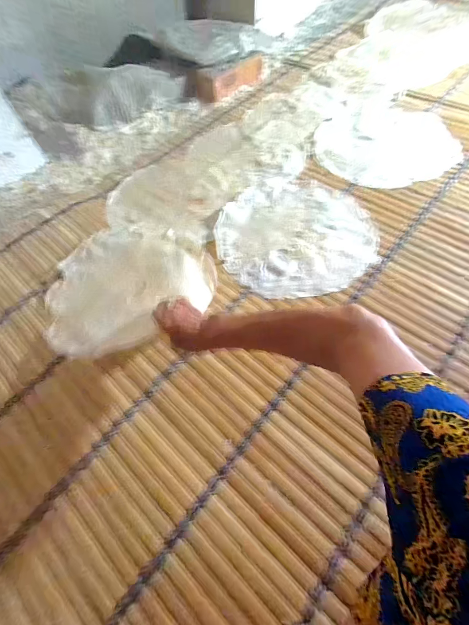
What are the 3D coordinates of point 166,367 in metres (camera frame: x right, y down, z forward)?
(-0.121, 0.098, 0.502)

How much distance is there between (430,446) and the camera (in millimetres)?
171

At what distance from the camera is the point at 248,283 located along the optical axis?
0.585 metres

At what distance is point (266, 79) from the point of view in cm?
104.9

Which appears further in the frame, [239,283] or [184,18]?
[184,18]

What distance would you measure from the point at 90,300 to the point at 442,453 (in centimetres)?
58.5

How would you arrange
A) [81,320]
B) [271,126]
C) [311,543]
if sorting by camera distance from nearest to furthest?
[311,543]
[81,320]
[271,126]

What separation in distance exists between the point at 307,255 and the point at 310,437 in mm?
360

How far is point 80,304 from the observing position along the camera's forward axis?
563mm

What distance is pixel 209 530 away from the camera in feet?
1.274

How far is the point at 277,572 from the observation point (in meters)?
0.365

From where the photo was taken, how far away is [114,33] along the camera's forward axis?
958 millimetres

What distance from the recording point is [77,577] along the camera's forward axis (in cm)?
37.4

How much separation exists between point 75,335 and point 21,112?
755mm

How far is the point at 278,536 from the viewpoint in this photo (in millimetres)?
385

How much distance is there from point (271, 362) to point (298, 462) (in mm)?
158

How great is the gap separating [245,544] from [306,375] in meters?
0.253

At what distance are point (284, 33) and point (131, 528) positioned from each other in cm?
169.3

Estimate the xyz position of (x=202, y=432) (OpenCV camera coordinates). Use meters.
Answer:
(-0.051, 0.191, 0.449)

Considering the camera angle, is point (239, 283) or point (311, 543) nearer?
point (311, 543)

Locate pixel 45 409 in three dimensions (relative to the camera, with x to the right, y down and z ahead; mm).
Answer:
(-329, 170, 491)

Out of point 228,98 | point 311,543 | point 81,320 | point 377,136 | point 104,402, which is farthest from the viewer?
point 228,98
